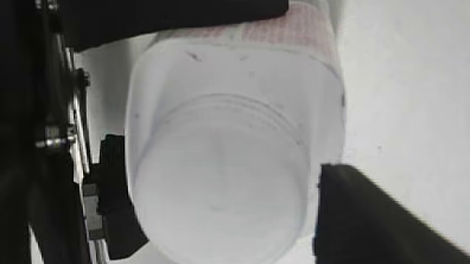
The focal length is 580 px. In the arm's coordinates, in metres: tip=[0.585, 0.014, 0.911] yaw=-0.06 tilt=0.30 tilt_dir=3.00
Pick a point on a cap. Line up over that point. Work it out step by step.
Cap: at (220, 193)
Spot straight below the gripper: (180, 197)
Gap right in the picture ≈ 0.009 m
Gap up in the picture ≈ 0.003 m
Picture right, in the arm's axes = (cos(yaw), sin(yaw)) = (cos(-0.06), sin(-0.06)) = (0.998, -0.060)
Picture up, in the arm's axes = (-sin(yaw), cos(yaw)) = (0.060, 0.998)
Move = gap right · picture right + gap up · picture up = 0.009 · (0.998, -0.060) + 0.003 · (0.060, 0.998) = (0.009, 0.002) m
Target = tip + move = (0.585, 0.014) + (0.009, 0.002) = (0.594, 0.016) m
Distance to move = √(0.009² + 0.002²) = 0.009 m
Lined up before the move (within 0.02 m)? 0.009 < 0.02, so yes
